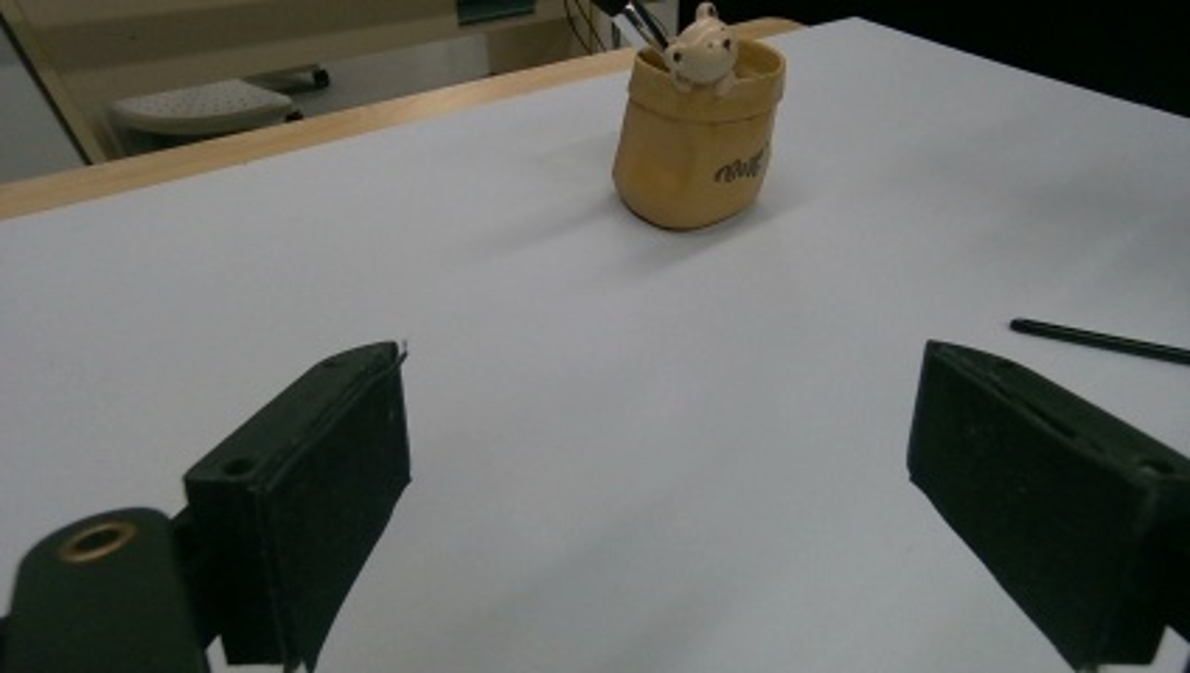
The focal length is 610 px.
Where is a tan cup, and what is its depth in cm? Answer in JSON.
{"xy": [697, 133], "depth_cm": 28.9}
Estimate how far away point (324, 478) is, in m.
0.065
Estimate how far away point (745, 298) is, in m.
0.286
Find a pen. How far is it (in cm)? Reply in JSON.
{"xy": [1154, 351], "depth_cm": 26.0}
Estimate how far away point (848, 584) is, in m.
0.184
